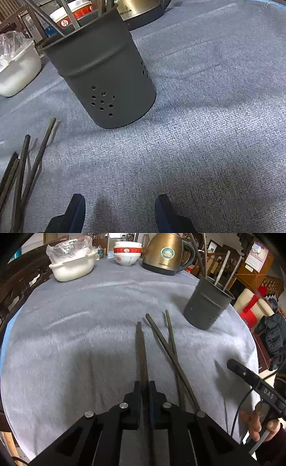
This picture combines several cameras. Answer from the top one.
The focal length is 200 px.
Give the depth of the grey utensil holder at [104, 78] relative to the camera.
(A) 0.33m
(B) 0.16m
(C) 0.69m
(D) 1.44m
B
Give the depth of the spot at pixel [128, 164] relative to the camera.
(A) 0.16m
(B) 0.34m
(C) 0.11m
(D) 0.23m
A
Give the depth of the spot at pixel [94, 4] relative to the camera.
(A) 0.42m
(B) 0.27m
A
Give the depth of the spot at pixel [68, 227] relative to the camera.
(A) 0.04m
(B) 0.08m
B
